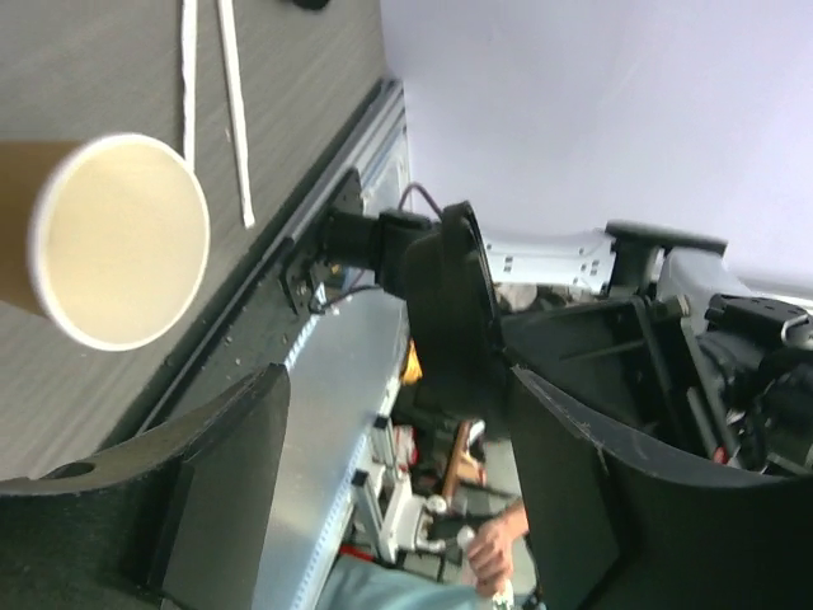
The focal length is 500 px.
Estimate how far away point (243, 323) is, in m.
0.459
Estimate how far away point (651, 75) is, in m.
0.637
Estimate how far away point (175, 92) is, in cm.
32.8
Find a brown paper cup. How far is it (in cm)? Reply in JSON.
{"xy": [106, 216], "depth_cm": 23.2}
